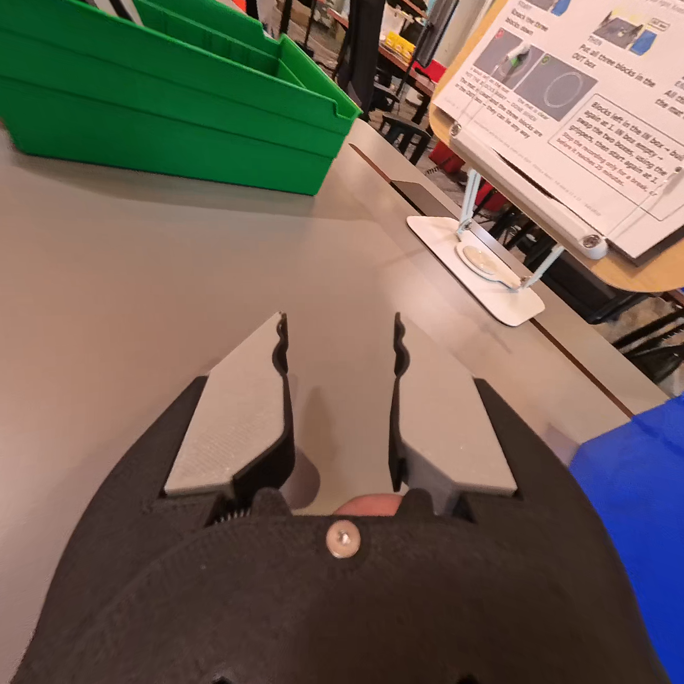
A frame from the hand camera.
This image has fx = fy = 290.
<question>Which of the bare grey bench seen at (148, 277) and the paper stand seen at (477, 266) is at the front, depth-wise?</question>
<answer>The bare grey bench</answer>
<question>whats closer to the camera point (35, 580) or point (324, 515)</question>
<answer>Point (35, 580)</answer>
<question>What's the depth of point (159, 280) in this frame? I need it in millimeters.</question>
<answer>201 mm</answer>
<question>Report the depth value at point (428, 374). I need it in millimeters.</question>
<answer>93 mm</answer>
<question>i need the depth for point (598, 244)
I need it in millimeters.</question>
<answer>260 mm</answer>
<question>Point (673, 3) closer than 100 mm to the lens? (Y/N)</question>
<answer>N</answer>
<question>How far back from the lens is point (179, 6)? I need it in millimeters.</question>
<answer>318 mm</answer>
<question>distance point (673, 3) and point (428, 374)
I need it in millimeters.</question>
<answer>401 mm</answer>
